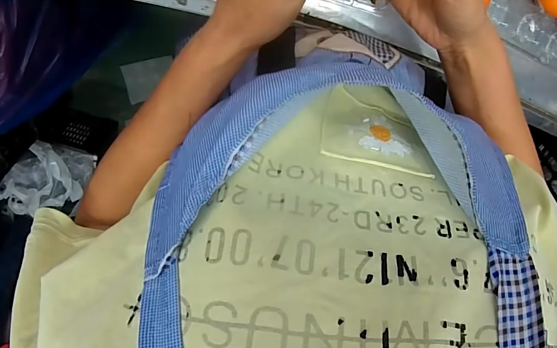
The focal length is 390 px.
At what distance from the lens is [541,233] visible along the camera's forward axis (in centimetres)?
19.1

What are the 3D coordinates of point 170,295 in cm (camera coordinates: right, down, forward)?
(-4.6, 5.2, 15.4)

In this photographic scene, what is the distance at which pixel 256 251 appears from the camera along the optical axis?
154 mm

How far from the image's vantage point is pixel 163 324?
0.15 meters

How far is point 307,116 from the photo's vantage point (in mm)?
213

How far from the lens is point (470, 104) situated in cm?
28.1

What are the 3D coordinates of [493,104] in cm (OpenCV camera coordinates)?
(16.9, -5.3, 26.7)

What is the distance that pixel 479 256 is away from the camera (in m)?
0.16

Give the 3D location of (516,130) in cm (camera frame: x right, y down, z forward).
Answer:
(19.6, -3.4, 27.4)

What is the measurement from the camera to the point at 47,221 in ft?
0.81

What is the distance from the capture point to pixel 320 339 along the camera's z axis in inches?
5.43

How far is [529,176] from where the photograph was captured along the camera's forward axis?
224mm
